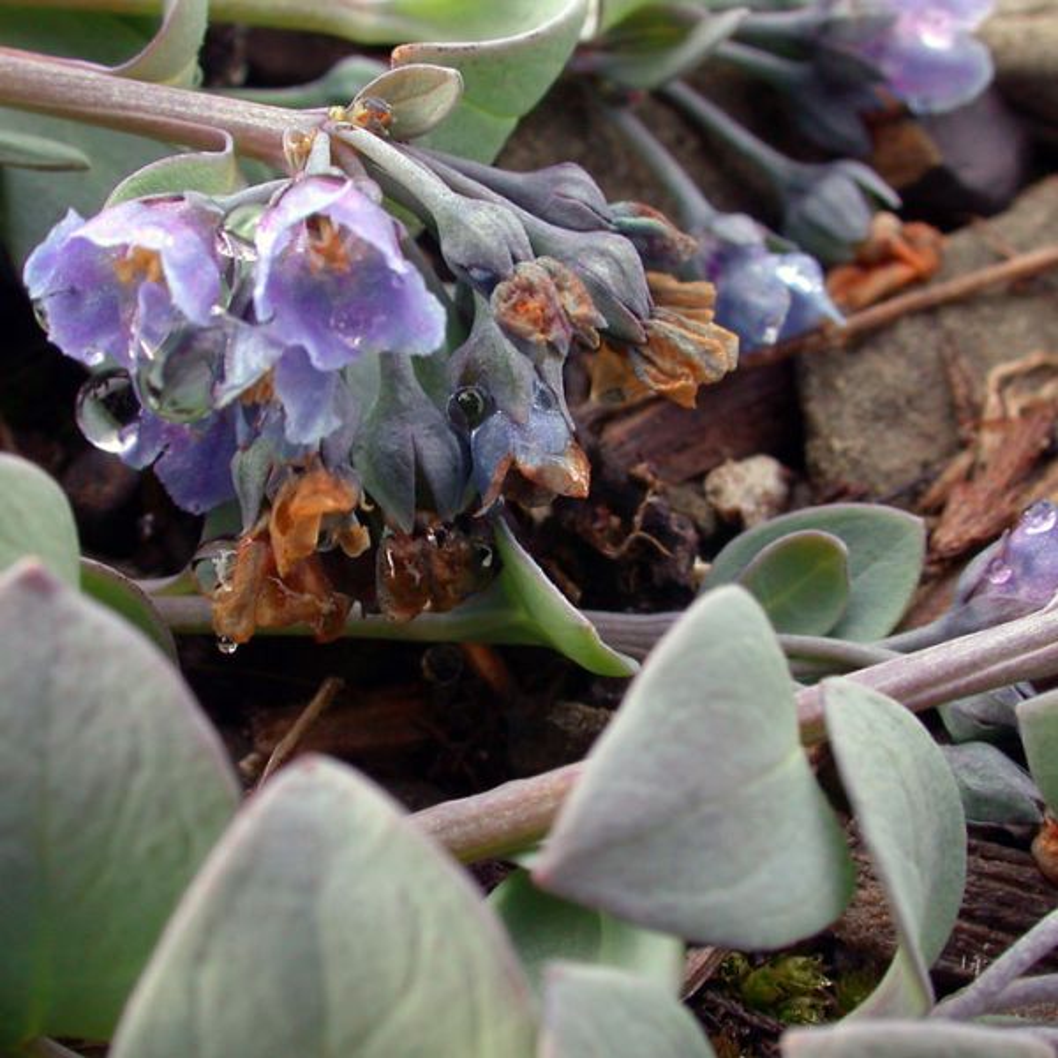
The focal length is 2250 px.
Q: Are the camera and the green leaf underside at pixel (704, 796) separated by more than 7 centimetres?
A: Yes.
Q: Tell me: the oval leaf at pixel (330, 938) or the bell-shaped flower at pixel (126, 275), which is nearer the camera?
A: The oval leaf is nearer.
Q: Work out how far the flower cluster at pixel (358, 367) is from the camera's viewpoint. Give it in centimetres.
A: Somewhere near 11.3 centimetres.
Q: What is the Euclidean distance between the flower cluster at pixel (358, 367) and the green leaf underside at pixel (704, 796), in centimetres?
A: About 3.4 centimetres apart.
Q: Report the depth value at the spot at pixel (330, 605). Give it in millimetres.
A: The camera is 114 millimetres from the spot at pixel (330, 605).
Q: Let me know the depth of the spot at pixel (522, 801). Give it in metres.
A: Maybe 0.101 metres.
